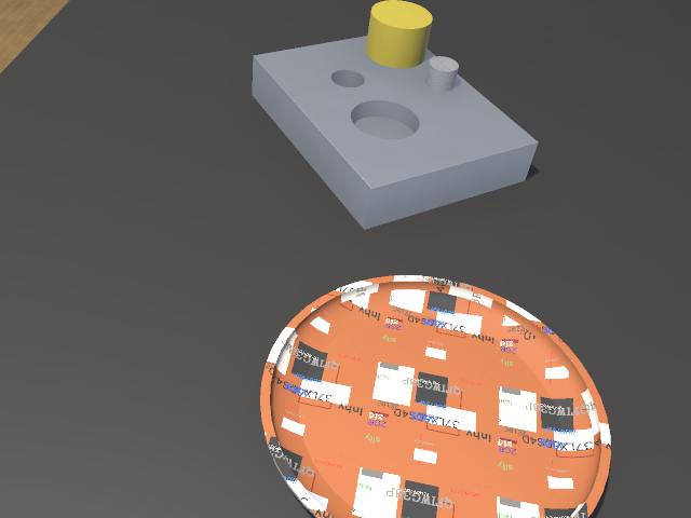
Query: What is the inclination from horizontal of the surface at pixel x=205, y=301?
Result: approx. 0°
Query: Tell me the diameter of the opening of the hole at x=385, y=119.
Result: approx. 5.1 cm
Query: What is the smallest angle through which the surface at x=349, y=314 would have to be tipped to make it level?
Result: approx. 26°
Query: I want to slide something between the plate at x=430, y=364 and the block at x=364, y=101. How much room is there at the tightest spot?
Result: approx. 6.3 cm
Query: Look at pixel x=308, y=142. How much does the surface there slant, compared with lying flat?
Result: approx. 90°
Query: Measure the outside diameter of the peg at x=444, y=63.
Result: approx. 2.3 cm
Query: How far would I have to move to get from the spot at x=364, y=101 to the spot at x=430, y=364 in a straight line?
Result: approx. 22.7 cm
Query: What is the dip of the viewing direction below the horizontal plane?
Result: approx. 43°
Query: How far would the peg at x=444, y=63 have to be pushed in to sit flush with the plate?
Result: approx. 1.8 cm
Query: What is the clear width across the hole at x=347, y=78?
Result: approx. 2.7 cm
